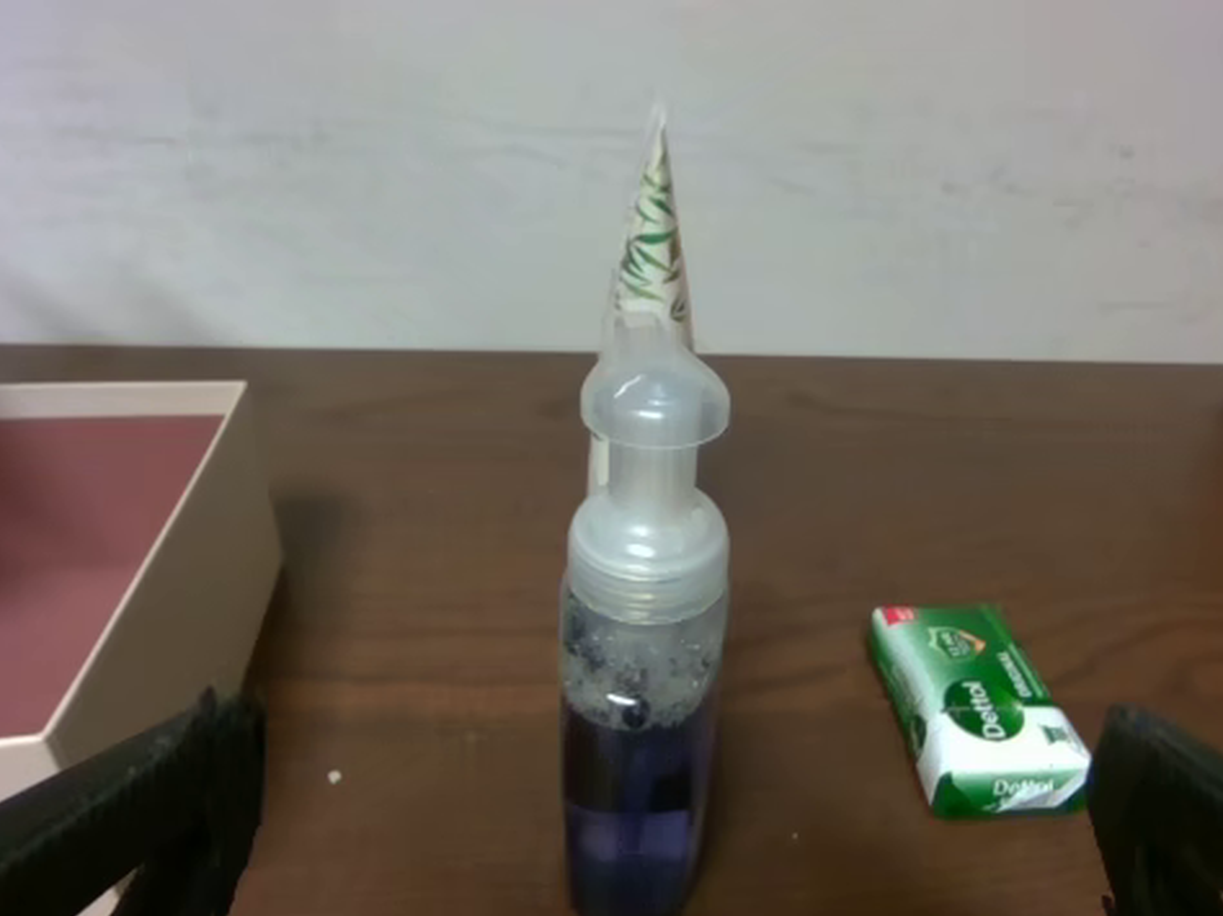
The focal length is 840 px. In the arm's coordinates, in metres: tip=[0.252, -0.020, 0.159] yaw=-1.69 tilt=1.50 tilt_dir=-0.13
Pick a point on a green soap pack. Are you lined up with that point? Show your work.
Green soap pack: pixel (999, 752)
Where the gripper would land if it went straight down: below the picture
Offset right in the picture: about 0.113 m
Offset up in the picture: about 0.134 m
Picture right, in the arm's axes = (cos(yaw), sin(yaw)) = (cos(-1.69), sin(-1.69)) = (-0.119, -0.993)
Picture up, in the arm's axes = (-sin(yaw), cos(yaw)) = (0.993, -0.119)
Move = offset right * picture right + offset up * picture up = 0.113 * (-0.119, -0.993) + 0.134 * (0.993, -0.119) = (0.120, -0.128) m
Goal = tip + move = (0.252, -0.020) + (0.120, -0.128) = (0.372, -0.148) m
Length of the move = sqrt(0.120^2 + (-0.128)^2) = 0.175 m
Lined up (within 0.02 m)? 0.175 >= 0.02, so no
